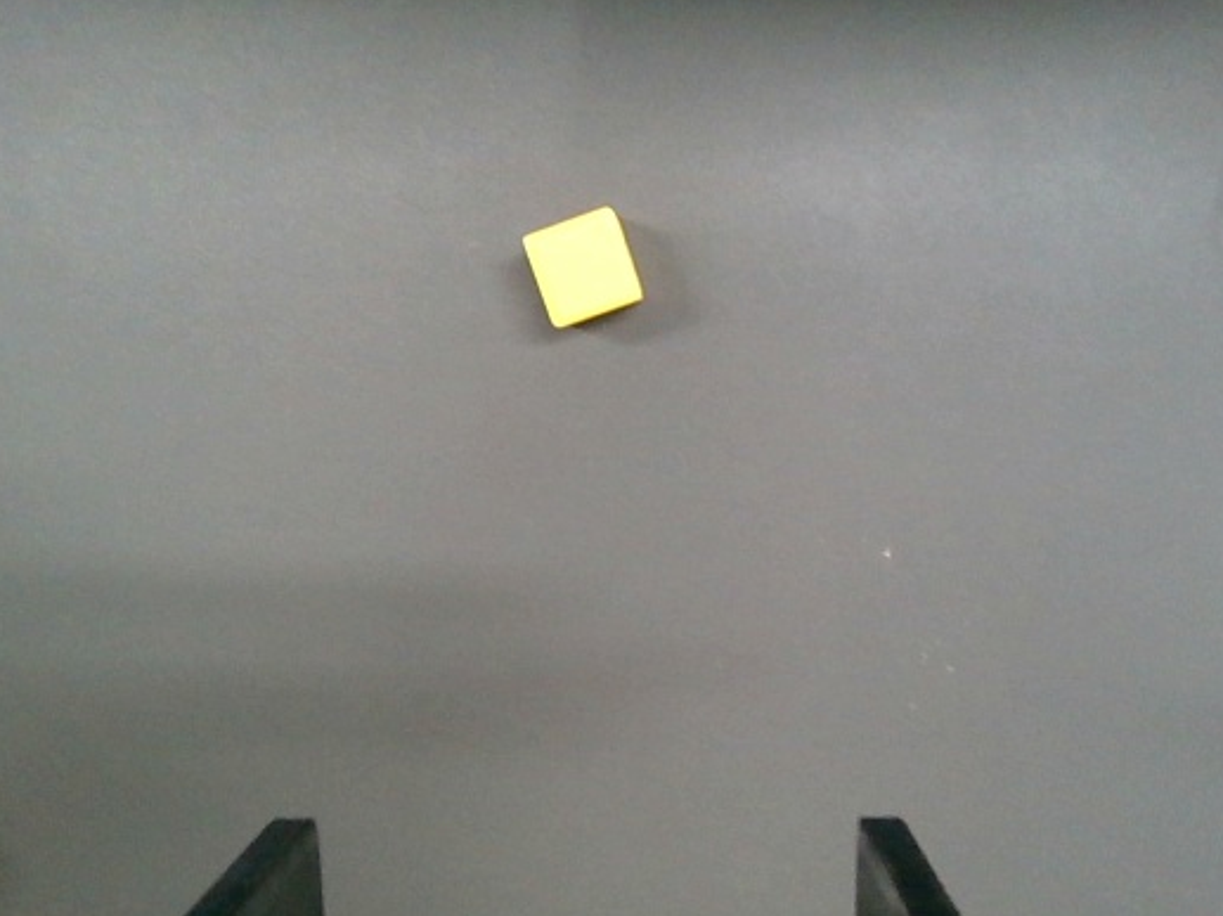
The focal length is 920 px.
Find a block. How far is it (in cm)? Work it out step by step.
Position in the image: (580, 256)
Edge pixels: (537, 284), (631, 251)
Apparent size = sqrt((631 - 537)**2 + (284 - 251)**2) = 100 px
Actual size ~ 5.2 cm
Depth = focal length * actual size / apparent size = 920 * 5.2 / 100 = 47.8 cm
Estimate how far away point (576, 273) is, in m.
0.483
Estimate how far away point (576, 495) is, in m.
0.564
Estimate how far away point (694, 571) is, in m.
0.572
